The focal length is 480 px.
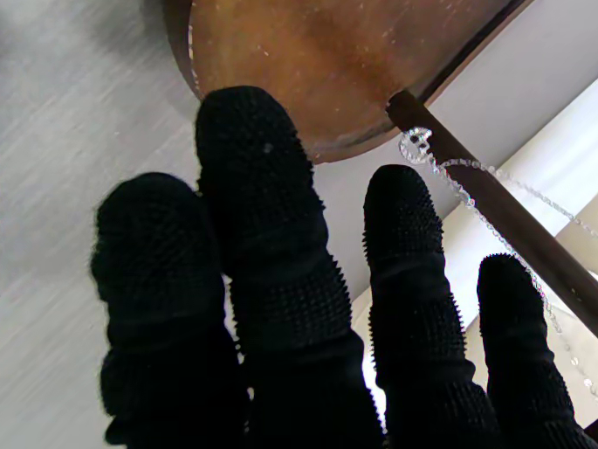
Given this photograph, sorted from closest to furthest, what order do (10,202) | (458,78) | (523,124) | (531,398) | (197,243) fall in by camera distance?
(197,243)
(531,398)
(10,202)
(458,78)
(523,124)

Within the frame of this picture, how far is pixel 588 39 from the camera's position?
291 mm

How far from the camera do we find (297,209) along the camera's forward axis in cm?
7.8

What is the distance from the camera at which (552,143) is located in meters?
0.355

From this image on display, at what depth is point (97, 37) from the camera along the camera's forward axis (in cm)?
13.8

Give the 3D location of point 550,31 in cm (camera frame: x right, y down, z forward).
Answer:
(14.7, -11.5, 25.5)

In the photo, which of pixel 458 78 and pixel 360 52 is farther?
pixel 458 78

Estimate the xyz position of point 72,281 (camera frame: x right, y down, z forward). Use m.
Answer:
(-0.083, 0.022, 0.207)

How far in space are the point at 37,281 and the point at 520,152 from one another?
33.1cm

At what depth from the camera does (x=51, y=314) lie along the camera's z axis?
21.6 centimetres

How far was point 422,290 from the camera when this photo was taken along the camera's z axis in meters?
0.101

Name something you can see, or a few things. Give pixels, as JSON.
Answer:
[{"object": "thin silver necklace", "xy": [415, 147]}]

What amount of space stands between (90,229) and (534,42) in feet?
0.795

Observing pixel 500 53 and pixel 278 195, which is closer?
pixel 278 195

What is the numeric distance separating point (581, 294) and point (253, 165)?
0.136 metres

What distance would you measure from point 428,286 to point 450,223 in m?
0.289

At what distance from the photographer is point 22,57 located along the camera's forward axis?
0.438 ft

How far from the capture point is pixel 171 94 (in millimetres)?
162
